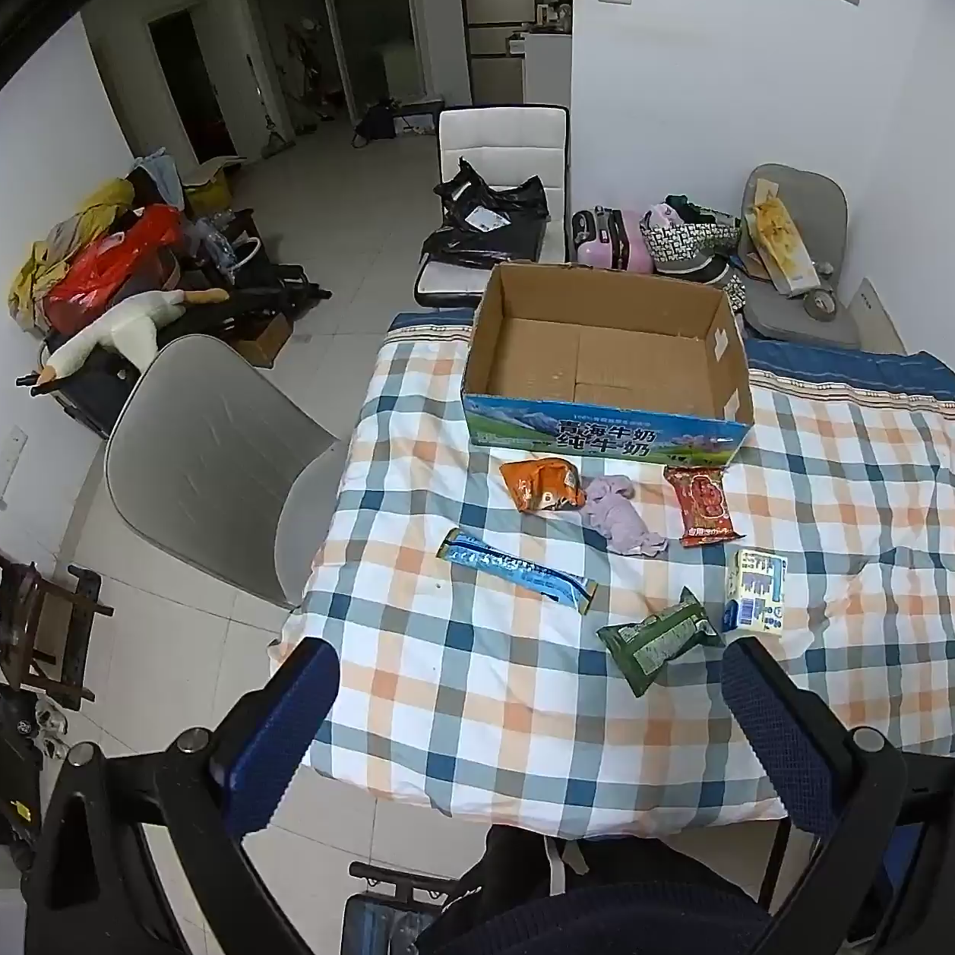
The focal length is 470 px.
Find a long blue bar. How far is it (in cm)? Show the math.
Position in the image: (517, 570)
Edges: (443, 541), (592, 600)
Apparent span = sqrt((592 - 443)^2 + (600 - 541)^2) = 160 px
Actual span ≈ 18.4 cm
Distance from the camera = focal length * actual span / apparent span = 470 * 18.4 / 160 = 54.0 cm
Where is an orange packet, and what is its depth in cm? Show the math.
Position in the image: (543, 483)
Edges: (505, 487), (580, 483)
Apparent span = sqrt((580 - 505)^2 + (487 - 483)^2) = 75 px
Actual span ≈ 9.1 cm
Distance from the camera = focal length * actual span / apparent span = 470 * 9.1 / 75 = 57.0 cm
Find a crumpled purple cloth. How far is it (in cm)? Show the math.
Position in the image: (619, 513)
Edges: (593, 478), (637, 555)
Apparent span = sqrt((637 - 593)^2 + (555 - 478)^2) = 89 px
Actual span ≈ 10.8 cm
Distance from the camera = focal length * actual span / apparent span = 470 * 10.8 / 89 = 57.0 cm
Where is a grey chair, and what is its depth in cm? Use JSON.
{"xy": [213, 459], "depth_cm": 70.9}
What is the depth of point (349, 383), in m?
1.665
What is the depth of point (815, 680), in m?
0.459
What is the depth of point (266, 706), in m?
0.082
